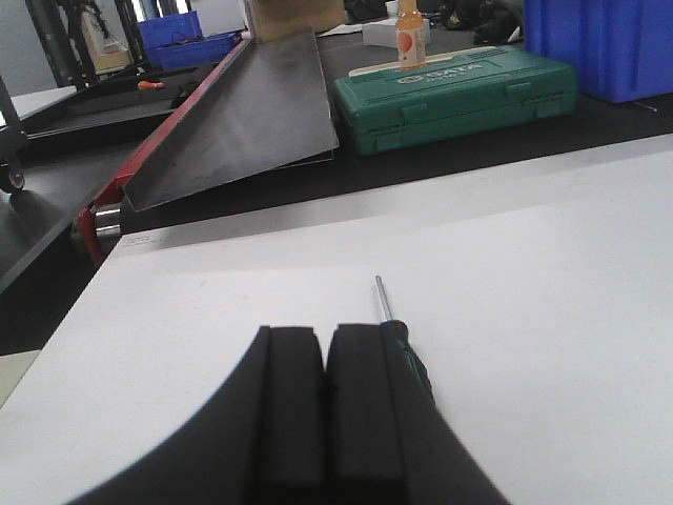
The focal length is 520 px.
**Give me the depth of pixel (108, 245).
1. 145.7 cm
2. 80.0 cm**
2

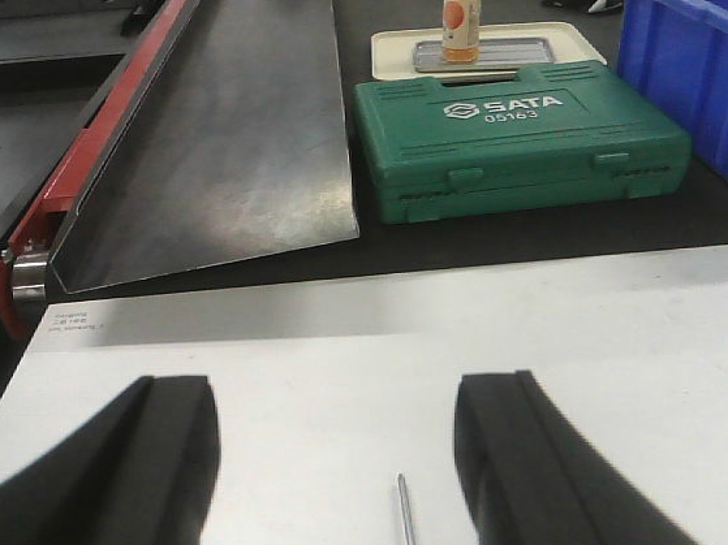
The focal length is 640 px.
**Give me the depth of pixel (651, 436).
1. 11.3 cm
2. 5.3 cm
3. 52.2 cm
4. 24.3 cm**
3

